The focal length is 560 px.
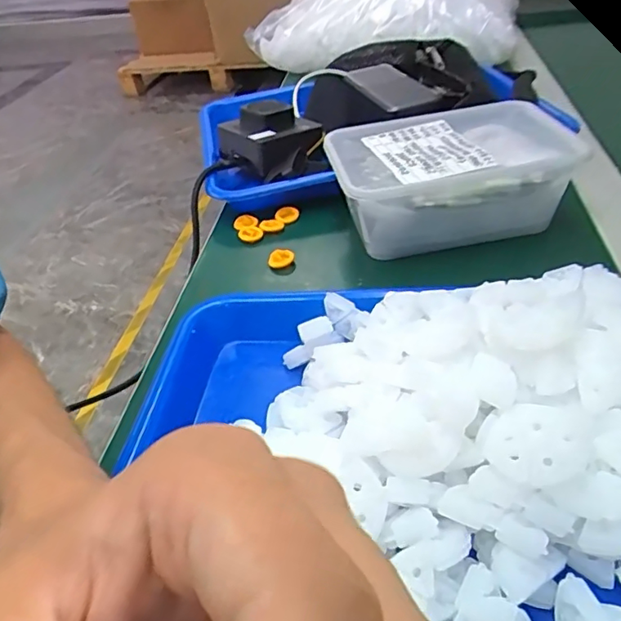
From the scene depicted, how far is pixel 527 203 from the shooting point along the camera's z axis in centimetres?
38.9

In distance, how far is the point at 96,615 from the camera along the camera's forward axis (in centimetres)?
9.9

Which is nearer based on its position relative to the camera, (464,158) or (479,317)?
(479,317)

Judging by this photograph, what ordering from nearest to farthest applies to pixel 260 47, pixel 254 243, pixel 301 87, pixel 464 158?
pixel 464 158 < pixel 254 243 < pixel 301 87 < pixel 260 47

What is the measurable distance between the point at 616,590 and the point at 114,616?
0.627 feet

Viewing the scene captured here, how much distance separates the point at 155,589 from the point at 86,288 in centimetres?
164.0

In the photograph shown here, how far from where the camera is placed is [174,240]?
1813mm

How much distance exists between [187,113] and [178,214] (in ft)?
3.461

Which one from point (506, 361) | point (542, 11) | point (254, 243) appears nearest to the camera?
point (506, 361)

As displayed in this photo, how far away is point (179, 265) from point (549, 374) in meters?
1.541

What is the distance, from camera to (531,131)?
1.366 ft

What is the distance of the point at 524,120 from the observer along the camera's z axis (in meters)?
0.425

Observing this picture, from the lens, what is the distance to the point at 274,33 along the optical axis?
729 millimetres

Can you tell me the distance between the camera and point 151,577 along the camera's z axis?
0.339ft

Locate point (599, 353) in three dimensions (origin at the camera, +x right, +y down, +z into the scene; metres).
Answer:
(0.118, 0.018, 0.228)

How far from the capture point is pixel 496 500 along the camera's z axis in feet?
0.675

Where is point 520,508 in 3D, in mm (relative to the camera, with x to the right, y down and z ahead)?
(77, 73, 204)

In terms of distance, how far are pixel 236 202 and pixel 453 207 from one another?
0.183m

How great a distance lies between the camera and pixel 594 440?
8.35 inches

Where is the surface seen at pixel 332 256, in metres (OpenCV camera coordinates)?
(0.017, -0.042, 0.433)

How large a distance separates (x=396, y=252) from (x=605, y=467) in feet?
0.744

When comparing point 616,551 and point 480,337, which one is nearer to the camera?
point 616,551

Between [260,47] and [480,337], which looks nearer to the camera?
[480,337]
